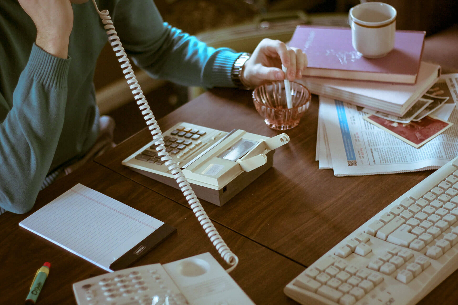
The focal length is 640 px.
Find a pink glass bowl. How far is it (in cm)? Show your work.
Location: (278, 104)
Edge pixels: (252, 101), (308, 106)
Apparent size = sqrt((308 - 252)**2 + (106 - 101)**2) = 56 px
True size ~ 9.4 cm
Distance = focal length * true size / apparent size = 640 * 9.4 / 56 = 107.4 cm
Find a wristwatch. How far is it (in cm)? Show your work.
Location: (239, 70)
Edge pixels: (237, 87), (242, 53)
Apparent size = sqrt((242 - 237)**2 + (87 - 53)**2) = 34 px
True size ~ 6.3 cm
Distance = focal length * true size / apparent size = 640 * 6.3 / 34 = 118.6 cm
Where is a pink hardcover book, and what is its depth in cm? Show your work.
Location: (351, 62)
Edge pixels: (288, 44), (419, 62)
Apparent size = sqrt((419 - 288)**2 + (62 - 44)**2) = 132 px
True size ~ 23.5 cm
Distance = focal length * true size / apparent size = 640 * 23.5 / 132 = 113.9 cm
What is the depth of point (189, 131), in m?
1.036
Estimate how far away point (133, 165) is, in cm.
99.8
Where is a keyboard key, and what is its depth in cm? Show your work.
Location: (401, 236)
Edge pixels: (386, 240), (416, 235)
Apparent size = sqrt((416 - 386)**2 + (240 - 235)**2) = 30 px
True size ~ 3.8 cm
Distance = focal length * true size / apparent size = 640 * 3.8 / 30 = 81.1 cm
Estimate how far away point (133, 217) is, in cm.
91.4
